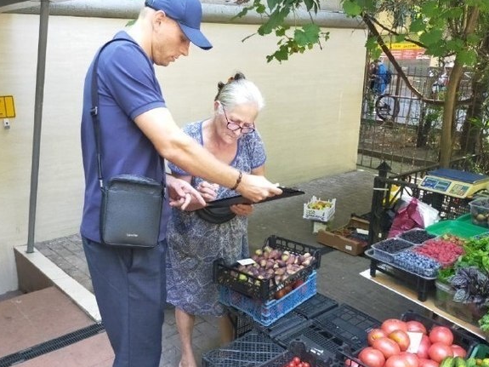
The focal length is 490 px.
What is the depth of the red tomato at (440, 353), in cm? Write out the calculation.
Edges: (427, 352), (453, 352)
Physical span ≈ 12.4 cm
Apparent span = 453 - 427 = 26 px
Depth = focal length · physical span / apparent span = 490 · 12.4 / 26 = 233.7 cm
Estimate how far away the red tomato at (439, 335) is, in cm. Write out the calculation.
Edges: (428, 336), (453, 336)
Physical span ≈ 12.6 cm
Apparent span = 453 - 428 = 25 px
Depth = focal length · physical span / apparent span = 490 · 12.6 / 25 = 247.0 cm
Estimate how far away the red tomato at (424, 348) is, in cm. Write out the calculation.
Edges: (426, 336), (422, 358)
Physical span ≈ 10.9 cm
Apparent span = √((426 - 422)² + (358 - 336)²) = 22 px
Depth = focal length · physical span / apparent span = 490 · 10.9 / 22 = 242.8 cm
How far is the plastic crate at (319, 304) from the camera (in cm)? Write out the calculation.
Edges: (297, 314), (330, 298)
Physical span ≈ 21.2 cm
Apparent span = √((330 - 297)² + (314 - 298)²) = 37 px
Depth = focal length · physical span / apparent span = 490 · 21.2 / 37 = 280.8 cm
